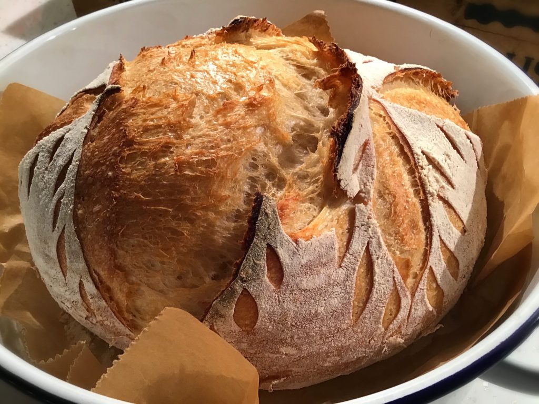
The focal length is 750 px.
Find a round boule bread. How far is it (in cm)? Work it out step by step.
Position in the image: (259, 198)
Edges: (19, 179), (485, 214)
Apparent size = sqrt((485 - 19)**2 + (214 - 179)**2) = 467 px
True size ~ 22.0 cm
Depth = focal length * true size / apparent size = 750 * 22.0 / 467 = 35.3 cm
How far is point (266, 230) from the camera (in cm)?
32.6
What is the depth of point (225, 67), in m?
0.375
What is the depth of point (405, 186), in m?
0.364
